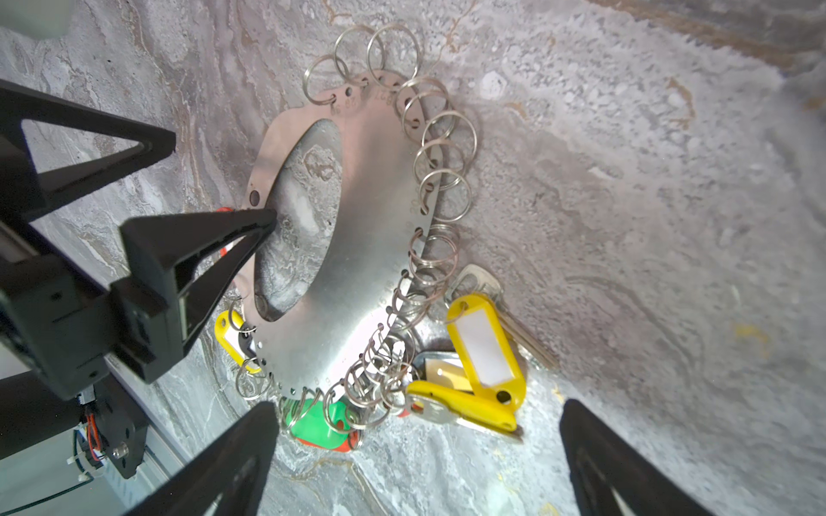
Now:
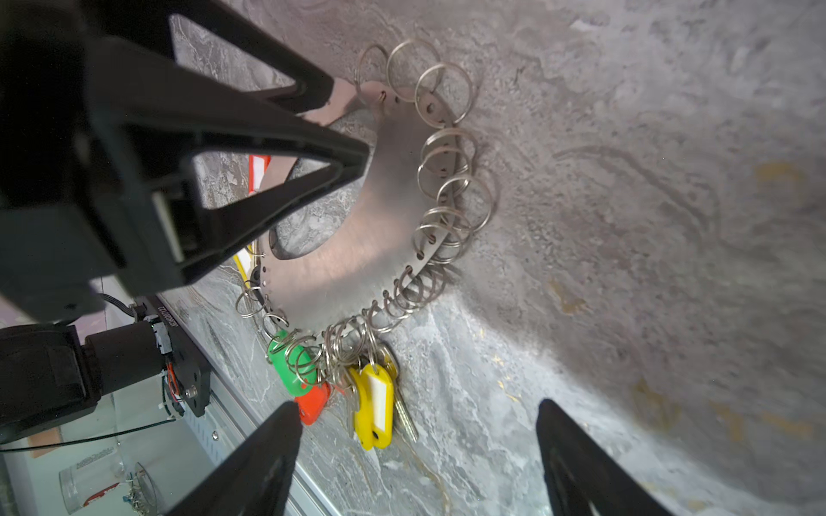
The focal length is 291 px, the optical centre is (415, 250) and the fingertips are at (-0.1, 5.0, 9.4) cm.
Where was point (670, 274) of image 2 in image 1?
[661, 400]
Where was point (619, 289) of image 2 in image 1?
[617, 405]
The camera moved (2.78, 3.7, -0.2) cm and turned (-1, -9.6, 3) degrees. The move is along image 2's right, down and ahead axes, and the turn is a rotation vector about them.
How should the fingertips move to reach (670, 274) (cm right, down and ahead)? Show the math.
Same point in image 1: (661, 400)
Lens distortion: small
With the camera's turn undone = (661, 400) rotated by (1, 9.6, -3) degrees = (766, 404)
Parallax in y = 404 - 274 = 130 px
Pixels from centre = 404 - 250 = 154 px
Depth = (focal length * move down - pixels from centre * move ahead) / parallax = (291 * 3.7 - 154 * (-0.2)) / 130 = (1076.7 - (-30.8)) / 130 = 1107.5 / 130 = 8.5 cm
Right of the camera = (x - centre x) * depth / focal length = (670 - 415) * 8.5 / 291 = 7.4 cm
Down from the camera = (y - centre y) * depth / focal length = (274 - 250) * 8.5 / 291 = 0.7 cm
Offset = (right, down, depth) - fingertips = (7.4, 0.7, 8.5) - (-0.1, 5.0, 9.4) = (7.5, -4.3, -0.9) cm
If I closed now, would that point be between the fingertips? no
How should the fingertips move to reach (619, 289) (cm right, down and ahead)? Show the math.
Same point in image 1: (617, 405)
Lens distortion: small
With the camera's turn undone = (617, 405) rotated by (1, 9.6, -3) degrees = (706, 408)
Parallax in y = 408 - 289 = 119 px
Pixels from centre = 408 - 250 = 158 px
Depth = (focal length * move down - pixels from centre * move ahead) / parallax = (291 * 3.7 - 158 * (-0.2)) / 119 = (1076.7 - (-31.6)) / 119 = 1108.3 / 119 = 9.3 cm
Right of the camera = (x - centre x) * depth / focal length = (619 - 415) * 9.3 / 291 = 6.5 cm
Down from the camera = (y - centre y) * depth / focal length = (289 - 250) * 9.3 / 291 = 1.2 cm
Offset = (right, down, depth) - fingertips = (6.5, 1.2, 9.3) - (-0.1, 5.0, 9.4) = (6.6, -3.8, -0.1) cm
If I closed now, would that point be between the fingertips? no
